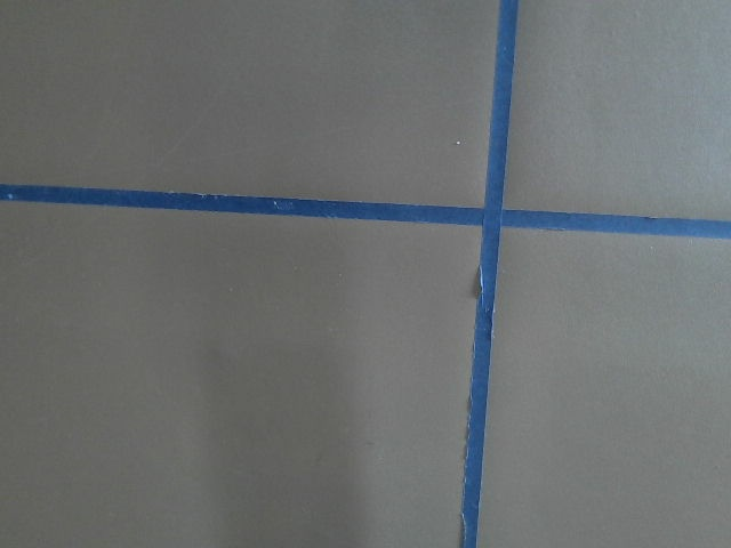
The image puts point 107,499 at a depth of 0.329 meters.
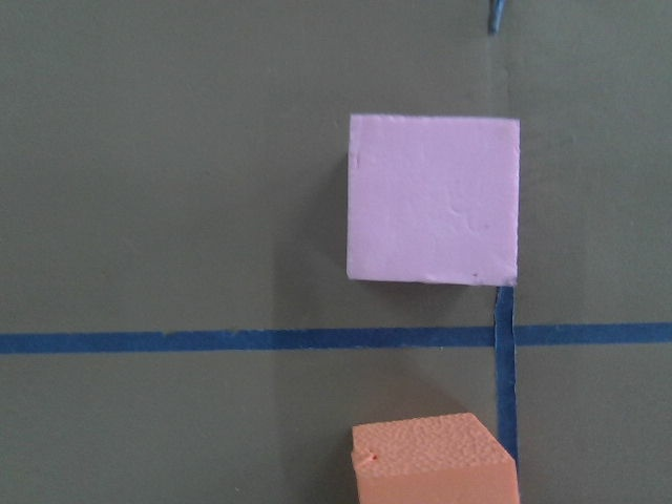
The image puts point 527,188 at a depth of 0.236 meters.
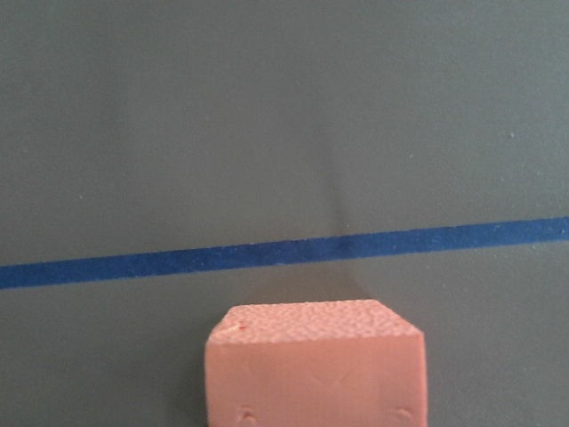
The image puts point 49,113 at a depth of 0.175 meters.
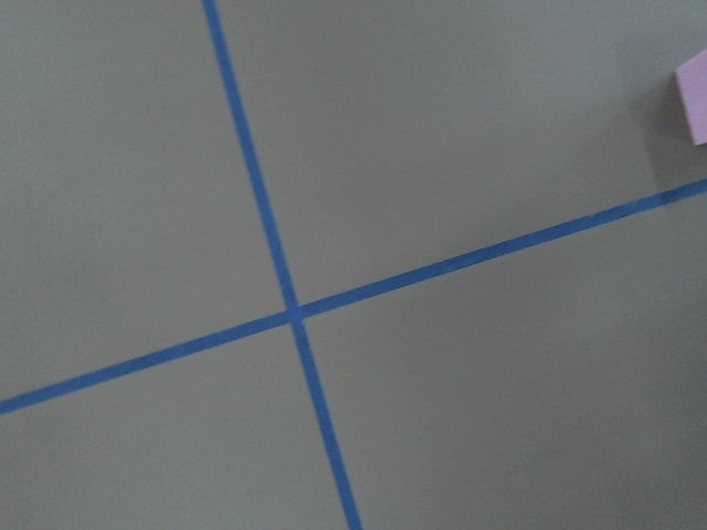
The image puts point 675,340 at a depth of 0.380 meters.
